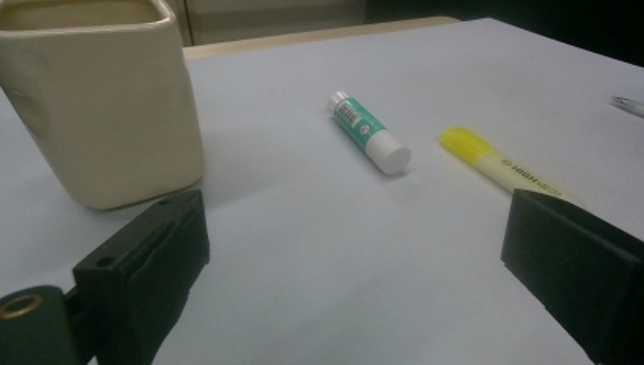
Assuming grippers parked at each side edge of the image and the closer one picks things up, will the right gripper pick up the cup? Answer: no
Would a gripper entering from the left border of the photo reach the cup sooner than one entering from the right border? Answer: yes
